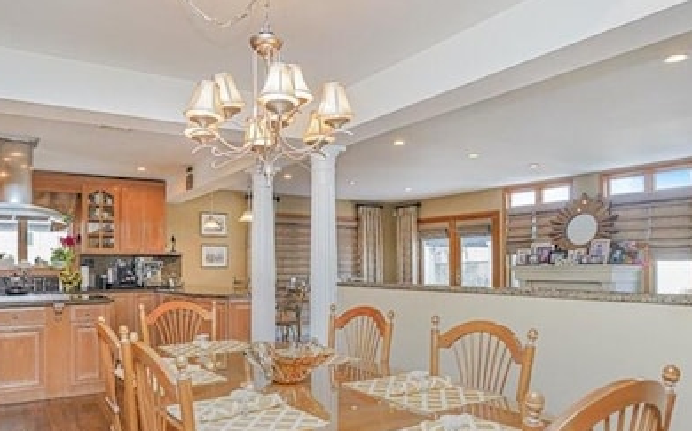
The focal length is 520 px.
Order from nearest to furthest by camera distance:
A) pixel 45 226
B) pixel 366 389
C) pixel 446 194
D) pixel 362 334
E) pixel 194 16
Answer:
pixel 366 389 → pixel 194 16 → pixel 362 334 → pixel 45 226 → pixel 446 194

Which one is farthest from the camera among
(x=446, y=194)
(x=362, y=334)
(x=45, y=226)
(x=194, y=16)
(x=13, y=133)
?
(x=446, y=194)

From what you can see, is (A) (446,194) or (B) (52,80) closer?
(B) (52,80)

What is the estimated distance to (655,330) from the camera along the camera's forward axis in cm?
232

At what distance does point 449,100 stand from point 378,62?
513 mm

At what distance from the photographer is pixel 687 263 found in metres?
6.30

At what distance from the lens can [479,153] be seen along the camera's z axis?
5.80 metres

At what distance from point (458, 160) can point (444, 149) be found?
0.67 meters

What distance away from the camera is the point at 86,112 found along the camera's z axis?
3.08 m

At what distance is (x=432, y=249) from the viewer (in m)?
9.79

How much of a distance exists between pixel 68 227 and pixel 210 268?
2.16 metres

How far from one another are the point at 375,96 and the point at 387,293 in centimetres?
140

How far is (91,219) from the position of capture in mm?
6432

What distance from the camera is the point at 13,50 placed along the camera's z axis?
9.25ft

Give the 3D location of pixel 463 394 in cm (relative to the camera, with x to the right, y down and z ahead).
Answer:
(45, 70, 204)

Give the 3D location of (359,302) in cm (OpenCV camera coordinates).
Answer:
(10, 69, 412)

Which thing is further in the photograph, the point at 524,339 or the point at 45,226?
the point at 45,226

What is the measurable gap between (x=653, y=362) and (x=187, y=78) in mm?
2981

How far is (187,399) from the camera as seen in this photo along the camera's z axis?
4.13 ft

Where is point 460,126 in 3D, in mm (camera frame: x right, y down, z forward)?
(978, -762, 4617)

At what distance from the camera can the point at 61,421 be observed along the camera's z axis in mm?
4002

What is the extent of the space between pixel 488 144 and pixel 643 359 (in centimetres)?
330

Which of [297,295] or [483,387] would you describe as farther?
[297,295]
